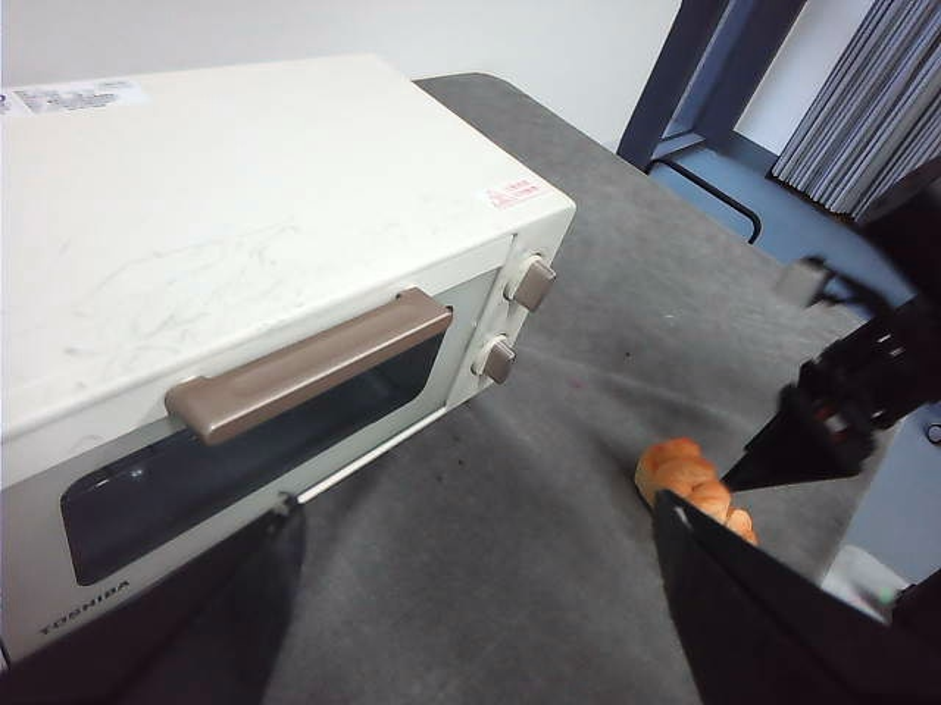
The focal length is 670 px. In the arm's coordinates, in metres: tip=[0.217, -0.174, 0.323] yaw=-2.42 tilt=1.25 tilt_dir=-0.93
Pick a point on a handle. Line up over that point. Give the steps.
Handle: at (310, 366)
Where the gripper would land: below the picture
Gap right in the picture ≈ -0.053 m
Gap up in the picture ≈ 0.141 m
Picture right, in the arm's axes = (cos(yaw), sin(yaw)) = (cos(-2.42), sin(-2.42)) = (-0.751, -0.661)
Picture up, in the arm's axes = (-sin(yaw), cos(yaw)) = (0.661, -0.751)
Move = gap right × picture right + gap up × picture up = -0.053 × (-0.751, -0.661) + 0.141 × (0.661, -0.751) = (0.133, -0.071) m
Target = tip + move = (0.217, -0.174) + (0.133, -0.071) = (0.350, -0.245) m
Distance to move = √(0.133² + (-0.071)²) = 0.151 m
Already lined up (within 0.02 m)? 0.151 ≥ 0.02, so no
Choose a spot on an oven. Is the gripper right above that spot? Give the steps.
Oven: at (222, 265)
Where the gripper would land: below the picture
Gap right in the picture ≈ -0.099 m
Gap up in the picture ≈ 0.178 m
Picture right, in the arm's axes = (cos(yaw), sin(yaw)) = (cos(-2.42), sin(-2.42)) = (-0.751, -0.661)
Picture up, in the arm's axes = (-sin(yaw), cos(yaw)) = (0.661, -0.751)
Move = gap right × picture right + gap up × picture up = -0.099 × (-0.751, -0.661) + 0.178 × (0.661, -0.751) = (0.192, -0.068) m
Target = tip + move = (0.217, -0.174) + (0.192, -0.068) = (0.409, -0.242) m
Distance to move = √(0.192² + (-0.068)²) = 0.204 m
Lined up (within 0.02 m)? 0.204 ≥ 0.02, so no
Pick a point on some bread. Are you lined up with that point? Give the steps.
Bread: at (691, 482)
Where the gripper would land: below the picture
Gap right in the picture ≈ 0.218 m
Gap up in the picture ≈ 0.249 m
Picture right, in the arm's axes = (cos(yaw), sin(yaw)) = (cos(-2.42), sin(-2.42)) = (-0.751, -0.661)
Picture up, in the arm's axes = (-sin(yaw), cos(yaw)) = (0.661, -0.751)
Move = gap right × picture right + gap up × picture up = 0.218 × (-0.751, -0.661) + 0.249 × (0.661, -0.751) = (0.001, -0.331) m
Target = tip + move = (0.217, -0.174) + (0.001, -0.331) = (0.218, -0.505) m
Distance to move = √(0.001² + (-0.331)²) = 0.331 m
Lined up (within 0.02 m)? 0.331 ≥ 0.02, so no
